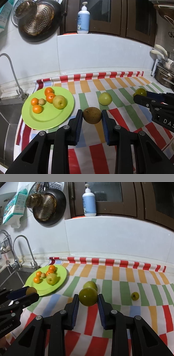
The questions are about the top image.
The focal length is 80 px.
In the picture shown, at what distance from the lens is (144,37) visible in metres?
0.443

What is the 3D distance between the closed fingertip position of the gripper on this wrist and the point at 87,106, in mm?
172

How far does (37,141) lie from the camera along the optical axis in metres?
0.053

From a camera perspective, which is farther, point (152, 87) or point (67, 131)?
point (152, 87)

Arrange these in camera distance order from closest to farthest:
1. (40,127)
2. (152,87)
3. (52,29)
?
1. (40,127)
2. (52,29)
3. (152,87)

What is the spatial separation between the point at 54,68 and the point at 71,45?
0.151 metres

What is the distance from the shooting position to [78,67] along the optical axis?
1.431 ft

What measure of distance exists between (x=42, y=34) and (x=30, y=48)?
10.7cm

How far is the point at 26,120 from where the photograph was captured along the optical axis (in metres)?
0.207

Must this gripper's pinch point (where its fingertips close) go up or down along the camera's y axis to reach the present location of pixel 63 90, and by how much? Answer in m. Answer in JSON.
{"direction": "up", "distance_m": 0.027}

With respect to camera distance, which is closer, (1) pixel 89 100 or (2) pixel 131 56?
(1) pixel 89 100

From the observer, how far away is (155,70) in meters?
0.514

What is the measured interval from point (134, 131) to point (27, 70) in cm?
56.1

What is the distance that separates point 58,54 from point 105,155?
1.451 feet

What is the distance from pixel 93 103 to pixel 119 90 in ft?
0.517

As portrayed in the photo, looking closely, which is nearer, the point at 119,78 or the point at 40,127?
the point at 40,127

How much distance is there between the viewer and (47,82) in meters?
0.418

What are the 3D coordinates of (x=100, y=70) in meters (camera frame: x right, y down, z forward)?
(0.077, -0.096, 0.467)

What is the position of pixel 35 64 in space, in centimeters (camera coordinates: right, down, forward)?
(-27.5, -12.1, 36.5)

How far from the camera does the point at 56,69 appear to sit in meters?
0.412

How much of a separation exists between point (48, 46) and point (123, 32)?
46.1 centimetres

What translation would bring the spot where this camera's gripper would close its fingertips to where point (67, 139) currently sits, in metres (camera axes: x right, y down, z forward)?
(-0.026, 0.008, -0.063)

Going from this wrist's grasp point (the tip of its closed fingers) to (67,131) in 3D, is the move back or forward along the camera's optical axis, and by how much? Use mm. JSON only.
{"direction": "back", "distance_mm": 57}

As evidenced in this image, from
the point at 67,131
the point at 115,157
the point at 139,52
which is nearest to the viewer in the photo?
the point at 67,131

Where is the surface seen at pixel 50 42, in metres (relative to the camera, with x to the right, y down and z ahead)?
(-0.178, -0.215, 0.326)

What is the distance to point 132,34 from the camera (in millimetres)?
427

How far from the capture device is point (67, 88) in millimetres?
393
